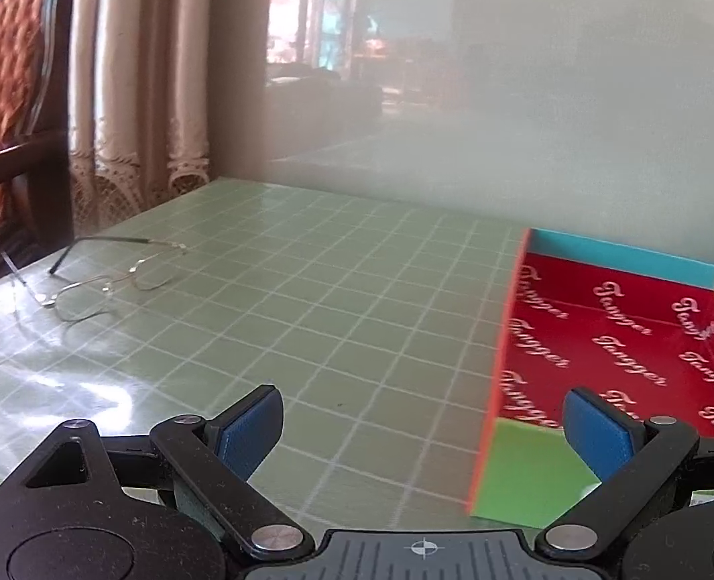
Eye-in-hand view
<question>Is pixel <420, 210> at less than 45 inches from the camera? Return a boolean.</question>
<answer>True</answer>
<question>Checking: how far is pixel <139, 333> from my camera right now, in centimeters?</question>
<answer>Depth: 31.0 centimeters.</answer>
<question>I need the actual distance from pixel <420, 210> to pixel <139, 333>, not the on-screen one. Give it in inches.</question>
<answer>Just about 13.9 inches.</answer>
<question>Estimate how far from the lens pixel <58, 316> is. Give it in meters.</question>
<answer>It's roughly 0.318 meters from the lens.</answer>
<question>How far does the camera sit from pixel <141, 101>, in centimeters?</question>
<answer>Estimated at 61.2 centimeters.</answer>
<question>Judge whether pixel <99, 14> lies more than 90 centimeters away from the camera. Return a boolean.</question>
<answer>False</answer>
